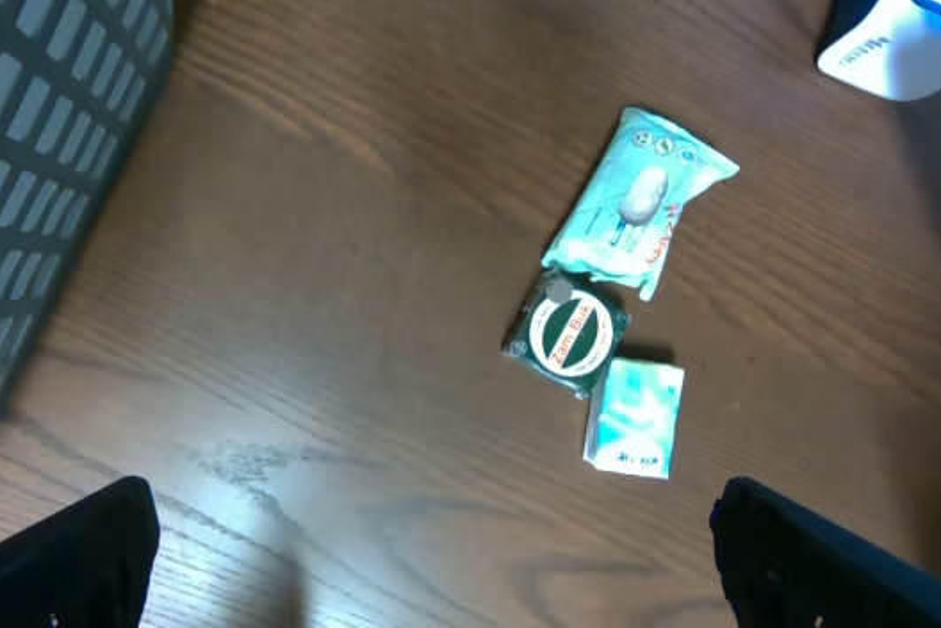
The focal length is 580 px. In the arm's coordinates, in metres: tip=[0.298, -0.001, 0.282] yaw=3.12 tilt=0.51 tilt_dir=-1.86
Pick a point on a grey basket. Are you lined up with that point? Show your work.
Grey basket: at (11, 72)
Where the gripper would land: (365, 374)
Error right in the image ~ -0.138 m
Error up in the image ~ 0.124 m
Image right, in the arm's axes = (cos(yaw), sin(yaw)) = (cos(3.12), sin(3.12)) = (-1.000, 0.022)
Image up, in the arm's axes = (-sin(yaw), cos(yaw)) = (-0.022, -1.000)
Move = error right * image right + error up * image up = -0.138 * (-1.000, 0.022) + 0.124 * (-0.022, -1.000) = (0.135, -0.127) m
Goal = tip + move = (0.298, -0.001) + (0.135, -0.127) = (0.433, -0.128) m
Length of the move = sqrt(0.135**2 + (-0.127)**2) = 0.185 m
Lined up (within 0.02 m)? 0.185 >= 0.02, so no
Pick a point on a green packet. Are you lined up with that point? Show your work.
Green packet: at (565, 332)
Where the gripper would land: (365, 374)
Error right in the image ~ 0.128 m
Error up in the image ~ 0.029 m
Image right, in the arm's axes = (cos(yaw), sin(yaw)) = (cos(3.12), sin(3.12)) = (-1.000, 0.022)
Image up, in the arm's axes = (-sin(yaw), cos(yaw)) = (-0.022, -1.000)
Move = error right * image right + error up * image up = 0.128 * (-1.000, 0.022) + 0.029 * (-0.022, -1.000) = (-0.129, -0.026) m
Goal = tip + move = (0.298, -0.001) + (-0.129, -0.026) = (0.169, -0.027) m
Length of the move = sqrt((-0.129)**2 + (-0.026)**2) = 0.132 m
Lined up (within 0.02 m)? 0.132 >= 0.02, so no
